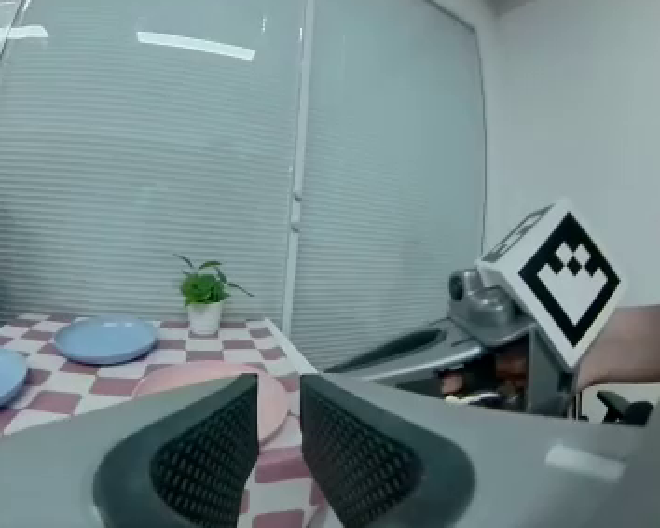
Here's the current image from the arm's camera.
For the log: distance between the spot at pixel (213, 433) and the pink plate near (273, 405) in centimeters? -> 42.3 cm
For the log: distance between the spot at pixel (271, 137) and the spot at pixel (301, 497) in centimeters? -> 95.8 cm
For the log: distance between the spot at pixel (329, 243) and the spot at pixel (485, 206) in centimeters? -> 100.5 cm
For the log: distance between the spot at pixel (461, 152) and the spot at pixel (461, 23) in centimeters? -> 87.4 cm
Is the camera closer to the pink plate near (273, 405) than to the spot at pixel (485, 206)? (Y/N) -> Y
